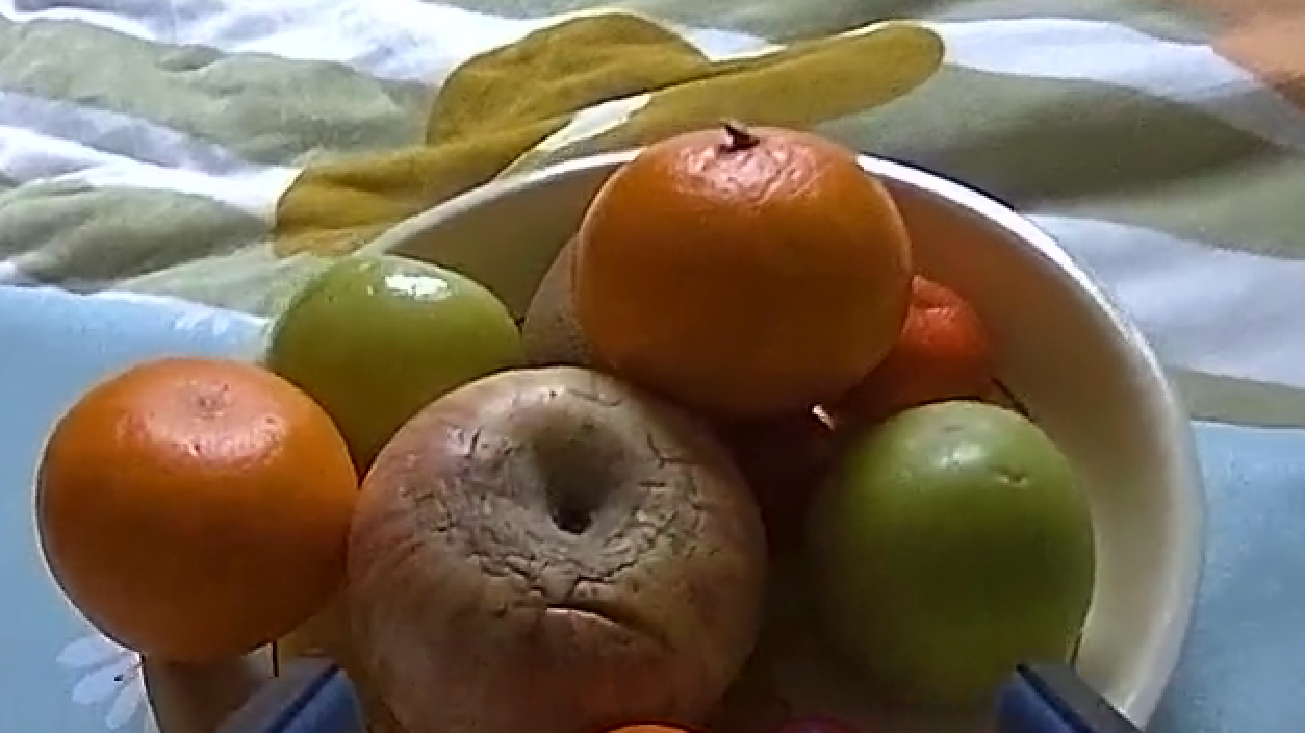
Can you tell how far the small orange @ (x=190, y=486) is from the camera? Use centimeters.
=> Depth: 25.2 cm.
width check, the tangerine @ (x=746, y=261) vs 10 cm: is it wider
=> nope
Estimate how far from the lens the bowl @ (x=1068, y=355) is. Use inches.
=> Somewhere near 12.1 in.
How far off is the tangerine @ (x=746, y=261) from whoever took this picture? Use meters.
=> 0.269 m from the camera.
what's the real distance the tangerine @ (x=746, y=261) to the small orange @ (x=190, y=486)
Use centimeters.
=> The distance is about 10.3 cm.
